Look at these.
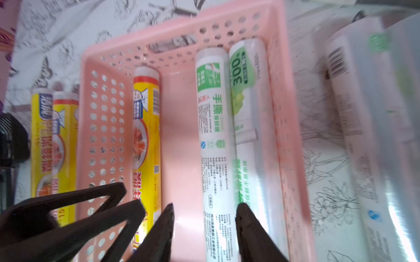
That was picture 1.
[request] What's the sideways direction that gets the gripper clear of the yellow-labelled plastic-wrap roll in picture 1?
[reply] right
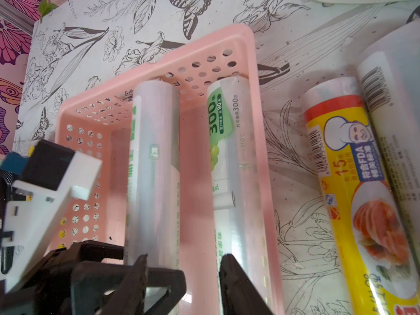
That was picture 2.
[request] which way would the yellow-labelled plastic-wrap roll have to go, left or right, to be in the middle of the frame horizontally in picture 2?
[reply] left
